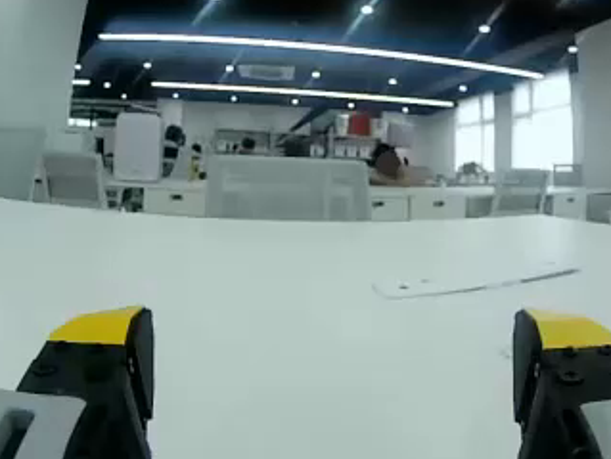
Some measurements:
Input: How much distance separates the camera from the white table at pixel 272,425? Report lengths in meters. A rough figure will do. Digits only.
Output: 0.2
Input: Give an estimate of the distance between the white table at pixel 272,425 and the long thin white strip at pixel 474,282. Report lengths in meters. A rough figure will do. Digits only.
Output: 0.4
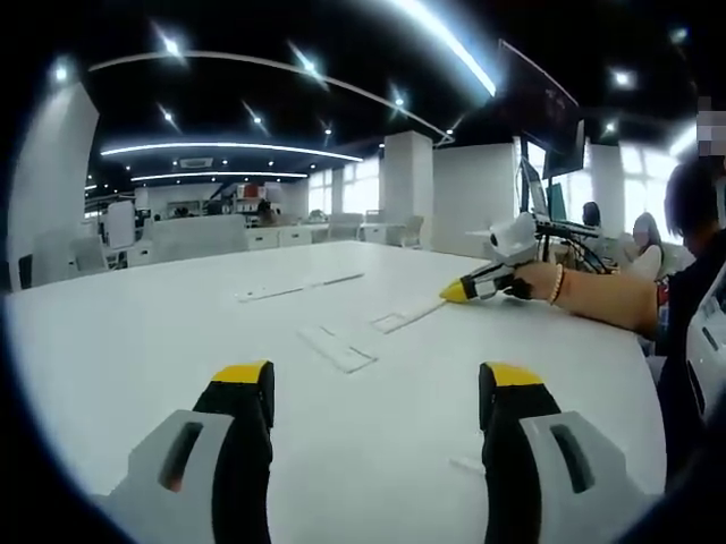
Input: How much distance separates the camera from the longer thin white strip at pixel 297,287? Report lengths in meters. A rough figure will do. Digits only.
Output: 0.5
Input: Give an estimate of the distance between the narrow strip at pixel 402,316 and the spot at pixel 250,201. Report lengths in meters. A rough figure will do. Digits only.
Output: 6.0
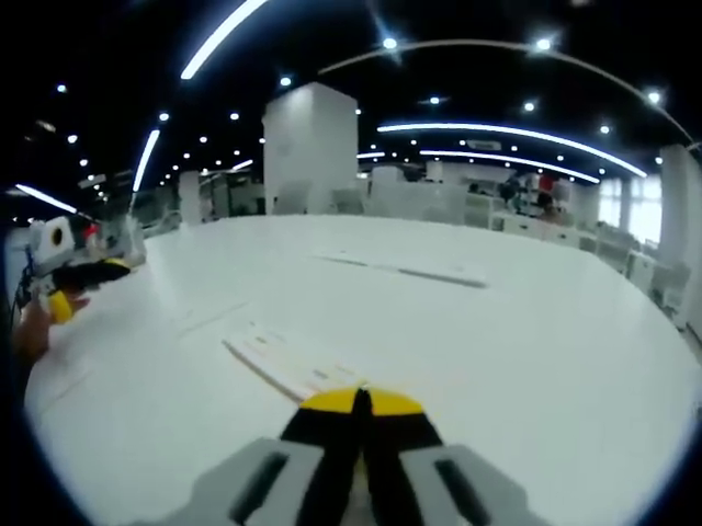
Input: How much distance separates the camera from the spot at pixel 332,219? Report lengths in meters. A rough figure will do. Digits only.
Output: 1.0
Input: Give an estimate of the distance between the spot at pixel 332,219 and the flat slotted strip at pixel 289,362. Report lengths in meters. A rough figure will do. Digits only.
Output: 0.9
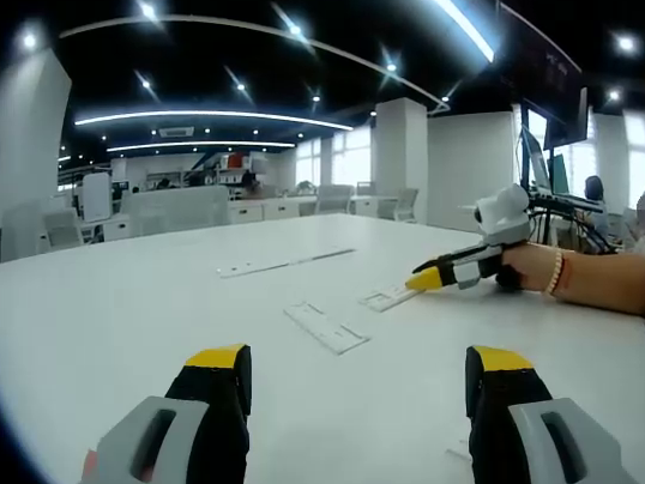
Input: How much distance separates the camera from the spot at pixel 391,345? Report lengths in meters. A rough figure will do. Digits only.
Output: 0.2
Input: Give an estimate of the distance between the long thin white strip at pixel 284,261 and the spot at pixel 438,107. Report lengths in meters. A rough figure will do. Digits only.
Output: 5.1
